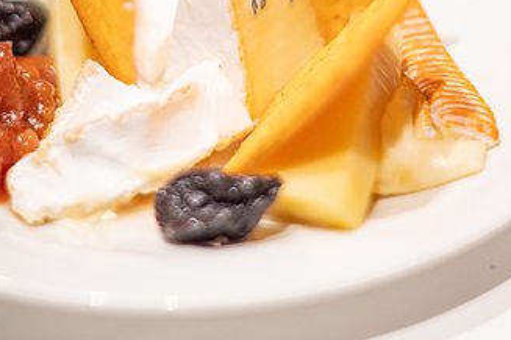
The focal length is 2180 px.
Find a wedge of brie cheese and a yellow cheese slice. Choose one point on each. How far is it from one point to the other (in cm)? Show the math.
Wedge of brie cheese: at (122, 142), depth ≈ 46.0 cm
Yellow cheese slice: at (335, 116), depth ≈ 46.0 cm
Gap across the image ≈ 4.5 cm
Depth gap = 46.0 − 46.0 = 0.0 cm
Distance = √(gap across the image² + depth gap²) = √(4.5² + 0.0²) = 4.5 cm
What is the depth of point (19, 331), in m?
0.445
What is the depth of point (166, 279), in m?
0.430
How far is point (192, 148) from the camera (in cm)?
46.4
